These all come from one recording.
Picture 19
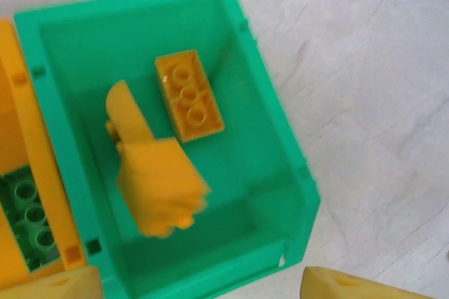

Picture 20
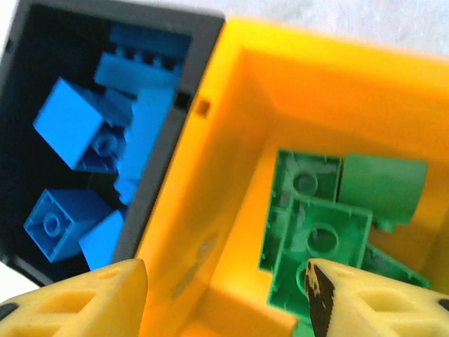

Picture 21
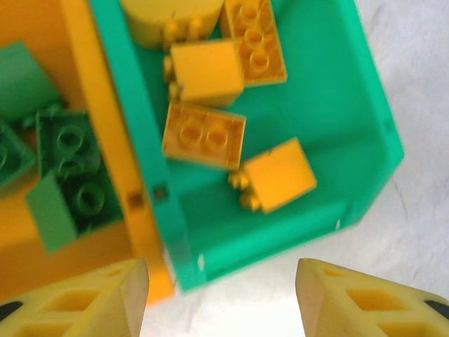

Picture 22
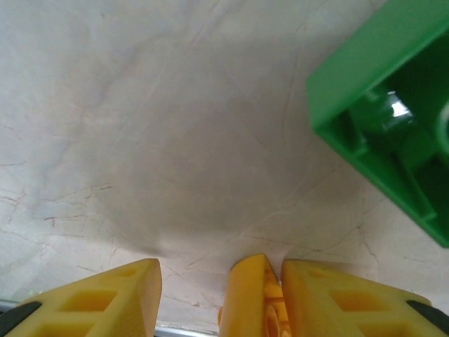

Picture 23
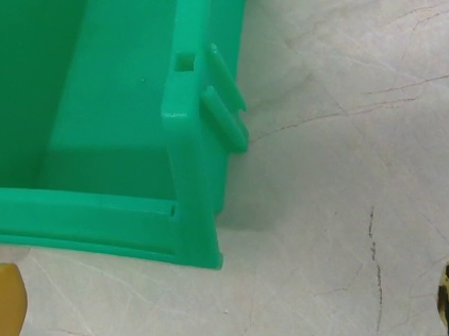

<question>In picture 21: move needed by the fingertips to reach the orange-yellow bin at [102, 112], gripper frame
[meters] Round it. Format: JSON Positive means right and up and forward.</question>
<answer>{"right_m": -0.05, "up_m": 0.05, "forward_m": 0.04}</answer>
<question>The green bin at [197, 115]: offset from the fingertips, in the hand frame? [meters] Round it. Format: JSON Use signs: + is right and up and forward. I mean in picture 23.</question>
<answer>{"right_m": -0.01, "up_m": 0.02, "forward_m": 0.04}</answer>
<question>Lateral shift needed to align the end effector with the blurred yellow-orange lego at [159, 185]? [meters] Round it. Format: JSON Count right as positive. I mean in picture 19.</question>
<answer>{"right_m": -0.02}</answer>
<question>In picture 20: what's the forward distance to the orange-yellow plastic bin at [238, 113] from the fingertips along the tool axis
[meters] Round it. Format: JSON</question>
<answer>{"result_m": 0.04}</answer>
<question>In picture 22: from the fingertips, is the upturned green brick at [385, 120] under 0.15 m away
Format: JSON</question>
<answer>{"result": true}</answer>
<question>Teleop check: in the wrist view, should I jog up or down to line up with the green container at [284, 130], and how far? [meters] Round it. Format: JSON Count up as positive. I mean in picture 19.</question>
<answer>{"up_m": 0.02}</answer>
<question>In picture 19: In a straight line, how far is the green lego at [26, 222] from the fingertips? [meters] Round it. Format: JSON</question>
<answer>{"result_m": 0.14}</answer>
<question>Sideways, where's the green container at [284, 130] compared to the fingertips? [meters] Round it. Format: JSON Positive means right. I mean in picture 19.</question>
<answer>{"right_m": 0.05}</answer>
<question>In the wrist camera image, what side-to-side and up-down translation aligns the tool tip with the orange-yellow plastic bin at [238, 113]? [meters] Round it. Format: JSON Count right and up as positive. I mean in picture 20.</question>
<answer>{"right_m": 0.01, "up_m": 0.04}</answer>
